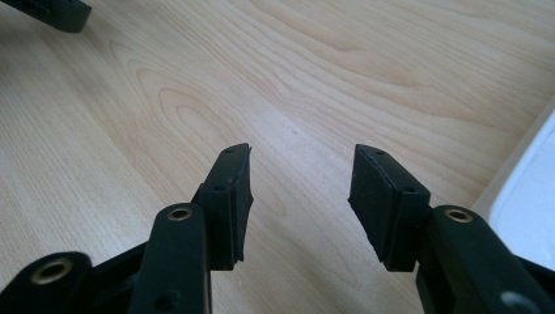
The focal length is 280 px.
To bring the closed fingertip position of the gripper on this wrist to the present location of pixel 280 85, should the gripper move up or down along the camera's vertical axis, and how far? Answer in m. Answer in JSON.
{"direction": "up", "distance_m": 0.058}

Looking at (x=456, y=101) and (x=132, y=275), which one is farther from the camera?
(x=456, y=101)

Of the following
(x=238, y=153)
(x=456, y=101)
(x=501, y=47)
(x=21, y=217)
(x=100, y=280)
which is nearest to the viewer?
(x=100, y=280)

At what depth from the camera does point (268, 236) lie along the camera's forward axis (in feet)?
0.48

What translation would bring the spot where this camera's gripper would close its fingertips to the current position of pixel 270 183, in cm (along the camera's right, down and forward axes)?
(-1.2, 0.6, 4.8)

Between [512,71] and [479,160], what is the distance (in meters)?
0.08

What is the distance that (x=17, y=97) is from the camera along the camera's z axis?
7.89 inches

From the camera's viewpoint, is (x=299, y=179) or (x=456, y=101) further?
(x=456, y=101)

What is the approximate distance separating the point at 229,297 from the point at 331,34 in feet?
0.64

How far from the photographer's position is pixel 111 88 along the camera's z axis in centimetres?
20.1

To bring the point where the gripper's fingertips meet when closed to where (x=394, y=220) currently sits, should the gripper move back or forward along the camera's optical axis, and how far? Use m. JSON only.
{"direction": "back", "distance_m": 0.034}

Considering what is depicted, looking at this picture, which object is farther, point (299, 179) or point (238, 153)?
point (299, 179)

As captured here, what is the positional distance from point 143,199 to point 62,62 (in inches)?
5.68

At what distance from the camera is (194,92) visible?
0.20 metres

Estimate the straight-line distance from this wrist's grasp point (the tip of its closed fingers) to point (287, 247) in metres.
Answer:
0.05

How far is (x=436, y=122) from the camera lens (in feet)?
0.58

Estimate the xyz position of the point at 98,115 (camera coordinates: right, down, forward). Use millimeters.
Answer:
(-119, -28, 189)

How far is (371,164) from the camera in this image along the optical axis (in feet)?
0.30

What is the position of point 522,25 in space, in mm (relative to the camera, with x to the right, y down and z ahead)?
(189, -102, 217)

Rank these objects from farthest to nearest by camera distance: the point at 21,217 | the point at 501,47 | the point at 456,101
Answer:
the point at 501,47 > the point at 456,101 > the point at 21,217

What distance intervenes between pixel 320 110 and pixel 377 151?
90mm

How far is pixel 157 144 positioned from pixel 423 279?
0.515ft

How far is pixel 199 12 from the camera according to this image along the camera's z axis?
0.24 metres

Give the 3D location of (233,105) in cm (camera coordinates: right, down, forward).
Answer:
(-2.8, -3.5, 18.8)

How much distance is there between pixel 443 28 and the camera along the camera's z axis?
0.718 ft

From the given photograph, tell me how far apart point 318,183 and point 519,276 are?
0.11m

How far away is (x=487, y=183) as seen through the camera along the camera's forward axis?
15.6 centimetres
